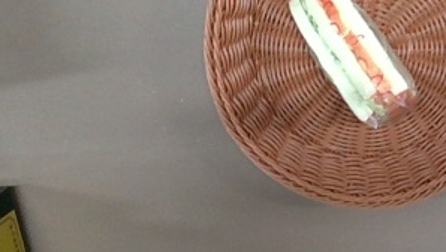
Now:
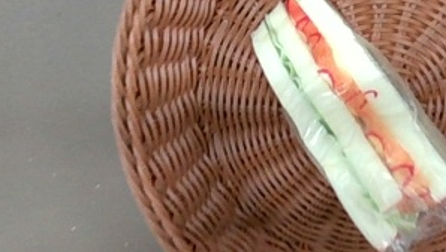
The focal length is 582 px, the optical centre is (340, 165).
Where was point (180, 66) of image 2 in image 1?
[243, 21]
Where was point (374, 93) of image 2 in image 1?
[362, 36]
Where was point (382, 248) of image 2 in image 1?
[364, 119]
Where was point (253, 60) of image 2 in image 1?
[289, 18]
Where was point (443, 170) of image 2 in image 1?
[400, 78]
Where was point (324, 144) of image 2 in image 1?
[333, 65]
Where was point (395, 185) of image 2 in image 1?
[372, 85]
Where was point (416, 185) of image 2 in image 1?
[384, 85]
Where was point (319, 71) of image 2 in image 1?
[331, 23]
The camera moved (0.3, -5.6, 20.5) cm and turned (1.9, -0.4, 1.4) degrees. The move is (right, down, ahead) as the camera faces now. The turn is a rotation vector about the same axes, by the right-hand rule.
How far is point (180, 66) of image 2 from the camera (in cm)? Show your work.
Same point in image 1: (243, 21)
Lens distortion: small
Without the rotation = (243, 21) rotated by (-1.9, 0.4, -1.4) degrees = (245, 44)
Disparity in x = 245 − 180 = 65 px
Pixels from centre = 245 − 340 = -95 px
Depth = (focal length × move right − pixels from centre × move ahead) / disparity = (582 × 0.3 − (-95) × 20.5) / 65 = (174.6 − (-1947.5)) / 65 = 2122.1 / 65 = 32.6 cm
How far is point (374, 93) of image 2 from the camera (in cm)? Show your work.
Same point in image 1: (362, 36)
Lens distortion: small
Without the rotation = (362, 36) rotated by (-1.9, 0.4, -1.4) degrees = (363, 56)
Disparity in y = 56 − 93 = -37 px
Pixels from centre = 56 − 165 = -109 px
Depth = (focal length × move down − pixels from centre × move ahead) / disparity = (582 × (-5.6) − (-109) × 20.5) / (-37) = (-3259.2 − (-2234.5)) / (-37) = -1024.7 / (-37) = 27.7 cm
